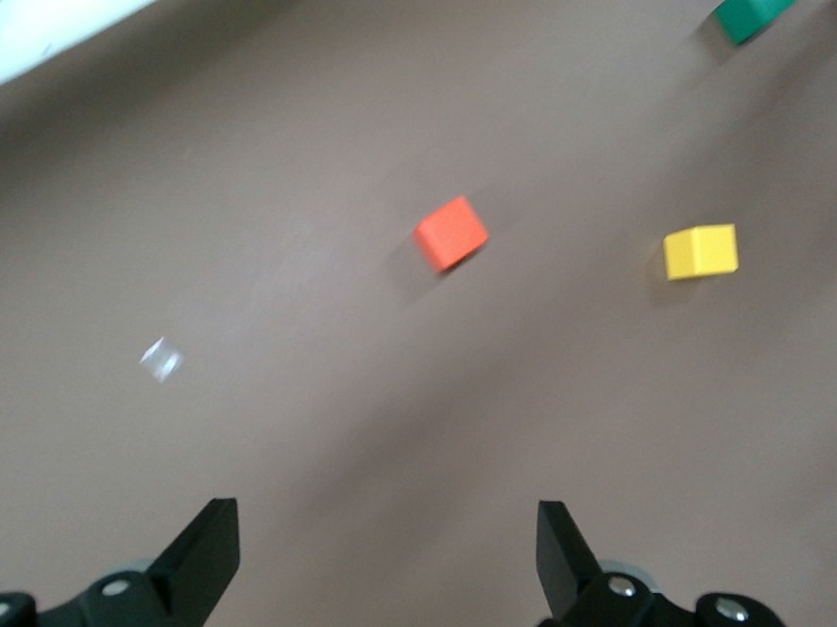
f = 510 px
Operator: Aligning with the orange cube @ 450,234. Lateral correction? Vertical correction? Answer in a sentence.
Robot: Jog 3.7 cm right and 11.5 cm up.
Operator: Along the gripper's forward direction, how far do the fingertips have left to the orange cube @ 450,234? Tell me briefly.
Robot: Something like 33.4 cm.
